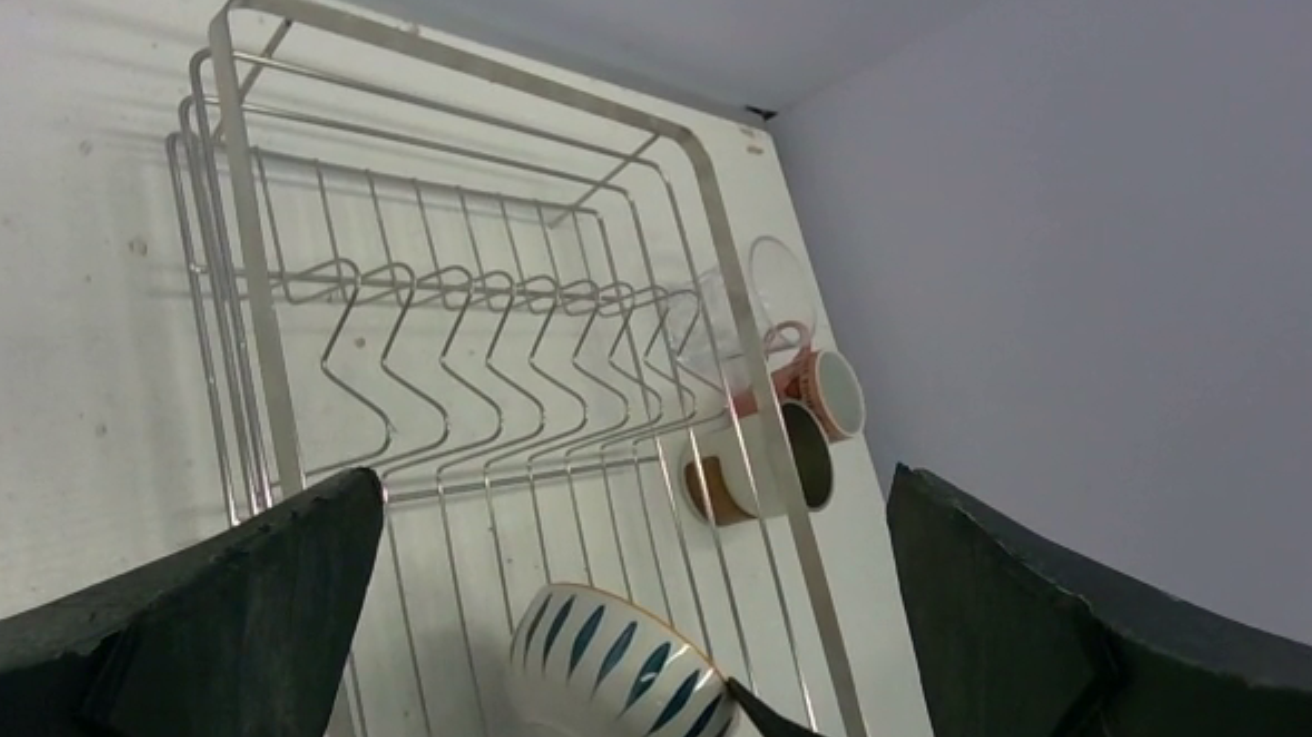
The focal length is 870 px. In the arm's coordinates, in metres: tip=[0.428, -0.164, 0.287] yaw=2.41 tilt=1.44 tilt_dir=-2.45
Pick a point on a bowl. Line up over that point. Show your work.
Bowl: at (611, 677)
Going straight down, the gripper lands at: (70, 705)
Offset right in the image ≈ 0.151 m
Offset up in the image ≈ 0.016 m
Image right, in the arm's axes = (cos(yaw), sin(yaw)) = (cos(2.41), sin(2.41)) = (-0.744, 0.668)
Image up, in the arm's axes = (-sin(yaw), cos(yaw)) = (-0.668, -0.744)
Move = offset right × image right + offset up × image up = 0.151 × (-0.744, 0.668) + 0.016 × (-0.668, -0.744) = (-0.123, 0.089) m
Target = tip + move = (0.428, -0.164) + (-0.123, 0.089) = (0.305, -0.075) m
Length of the move = √((-0.123)² + 0.089²) = 0.152 m
Lined up before the move (within 0.02 m)? 0.152 ≥ 0.02, so no
